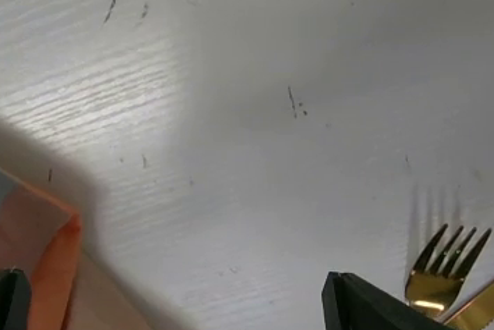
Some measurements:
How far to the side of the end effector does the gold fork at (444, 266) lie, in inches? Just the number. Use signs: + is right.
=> 4.7
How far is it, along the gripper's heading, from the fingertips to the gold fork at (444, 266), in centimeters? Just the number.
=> 5.9
